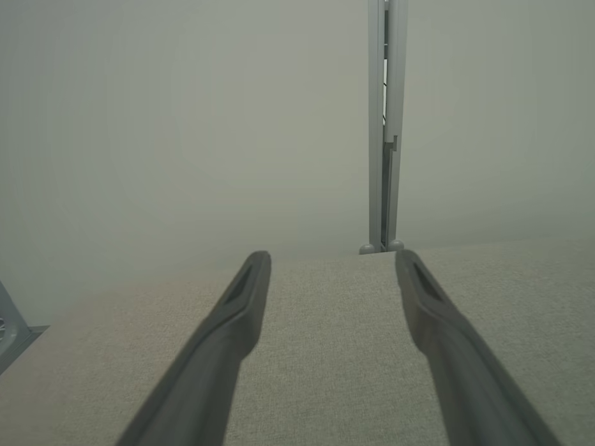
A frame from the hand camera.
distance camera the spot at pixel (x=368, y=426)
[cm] Relative to the camera, the spot at pixel (x=368, y=426) sits at a depth of 22.4 centimeters.
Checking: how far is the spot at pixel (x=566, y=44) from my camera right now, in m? In camera coordinates, the spot at pixel (x=566, y=44) has a depth of 0.577 meters.
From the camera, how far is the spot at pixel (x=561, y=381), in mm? The camera sees the spot at pixel (x=561, y=381) at a depth of 224 millimeters.
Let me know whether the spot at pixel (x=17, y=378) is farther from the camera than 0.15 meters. yep
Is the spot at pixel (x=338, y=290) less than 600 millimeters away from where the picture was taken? yep
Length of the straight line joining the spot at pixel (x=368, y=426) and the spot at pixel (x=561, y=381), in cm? The 3D distance between the spot at pixel (x=368, y=426) and the spot at pixel (x=561, y=381) comes to 17.0 centimeters.
